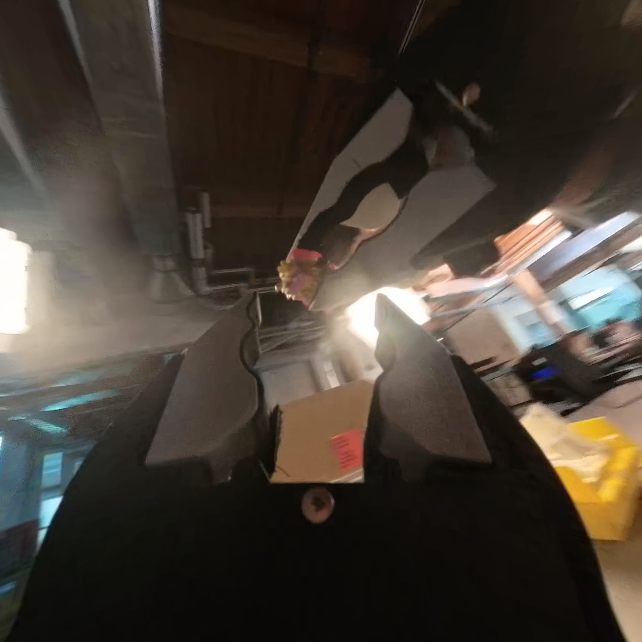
Distance of the white glare at <364, 319> from camera < 2 m? True or false? -> true
please estimate depth for pixel <32, 21>
Roughly is fine. -> 1.5 m
depth from camera for pixel <151, 362>
Roughly is fine. -> 3.7 m
